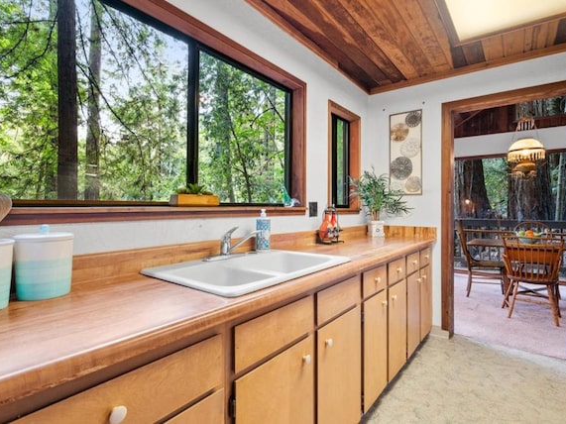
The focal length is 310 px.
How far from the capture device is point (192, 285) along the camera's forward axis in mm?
967

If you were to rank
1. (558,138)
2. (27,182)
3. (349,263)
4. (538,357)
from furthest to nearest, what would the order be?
(558,138), (538,357), (349,263), (27,182)

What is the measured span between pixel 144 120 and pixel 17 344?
110cm

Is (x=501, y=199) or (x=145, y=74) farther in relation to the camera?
(x=501, y=199)

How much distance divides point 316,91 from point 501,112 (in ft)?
15.1

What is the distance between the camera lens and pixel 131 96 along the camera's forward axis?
139 cm

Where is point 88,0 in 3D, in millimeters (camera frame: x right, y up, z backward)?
(-789, 860, -1265)

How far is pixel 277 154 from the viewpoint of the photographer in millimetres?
2205

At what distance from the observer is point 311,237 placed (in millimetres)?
2217

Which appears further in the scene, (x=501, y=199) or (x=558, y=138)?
(x=501, y=199)

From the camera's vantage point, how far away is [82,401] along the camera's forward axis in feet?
1.86

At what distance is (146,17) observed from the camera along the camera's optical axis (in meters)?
1.42

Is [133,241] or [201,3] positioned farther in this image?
[201,3]

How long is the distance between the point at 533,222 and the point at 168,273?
17.7 feet

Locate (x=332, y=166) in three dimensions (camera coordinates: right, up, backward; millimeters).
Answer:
(439, 400, -2786)

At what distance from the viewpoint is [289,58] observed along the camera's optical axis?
82.2 inches

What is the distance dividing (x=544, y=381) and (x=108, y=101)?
3026 millimetres

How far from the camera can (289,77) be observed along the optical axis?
2.08 m

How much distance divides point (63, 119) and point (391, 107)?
2.73 metres

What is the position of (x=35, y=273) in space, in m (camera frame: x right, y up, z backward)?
(-0.66, -0.16, -0.82)

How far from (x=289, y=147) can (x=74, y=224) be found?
1.50m

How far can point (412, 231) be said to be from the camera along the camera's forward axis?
2.90 metres

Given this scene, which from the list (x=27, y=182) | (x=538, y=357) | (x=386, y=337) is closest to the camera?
(x=27, y=182)
